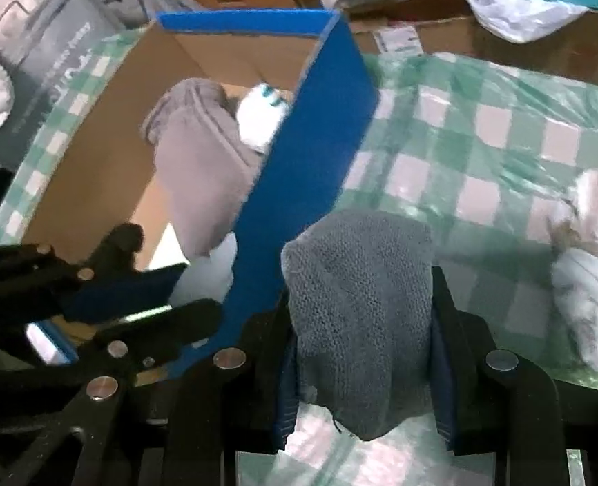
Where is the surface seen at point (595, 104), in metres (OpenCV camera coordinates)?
(0.240, -0.107, 0.272)

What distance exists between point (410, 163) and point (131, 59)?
0.291m

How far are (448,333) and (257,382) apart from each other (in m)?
0.042

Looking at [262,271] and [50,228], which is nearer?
[262,271]

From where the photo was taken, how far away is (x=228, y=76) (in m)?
0.437

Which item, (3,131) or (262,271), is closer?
(262,271)

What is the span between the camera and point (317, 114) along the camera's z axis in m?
0.280

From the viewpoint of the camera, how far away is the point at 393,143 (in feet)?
1.099

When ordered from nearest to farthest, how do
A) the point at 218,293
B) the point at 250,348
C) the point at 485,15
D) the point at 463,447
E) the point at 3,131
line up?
the point at 463,447 → the point at 250,348 → the point at 218,293 → the point at 485,15 → the point at 3,131

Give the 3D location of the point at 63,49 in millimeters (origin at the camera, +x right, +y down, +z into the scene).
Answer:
(-424, -308, 604)

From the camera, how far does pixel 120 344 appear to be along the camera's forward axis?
0.137 metres

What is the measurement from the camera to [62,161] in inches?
13.94

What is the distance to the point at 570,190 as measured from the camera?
0.904 ft

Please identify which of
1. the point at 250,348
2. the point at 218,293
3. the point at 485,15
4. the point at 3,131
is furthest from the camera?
the point at 3,131

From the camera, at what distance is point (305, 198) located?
11.83 inches

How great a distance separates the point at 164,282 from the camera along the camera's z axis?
174 mm

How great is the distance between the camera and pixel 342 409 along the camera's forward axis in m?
0.102

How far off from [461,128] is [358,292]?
0.272 metres

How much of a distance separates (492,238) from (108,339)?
0.859 ft

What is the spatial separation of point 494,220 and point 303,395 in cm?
24.4

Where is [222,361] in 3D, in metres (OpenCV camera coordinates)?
(-0.016, 0.025, 0.085)

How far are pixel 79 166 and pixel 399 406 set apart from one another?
37.6cm

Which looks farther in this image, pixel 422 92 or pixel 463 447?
pixel 422 92
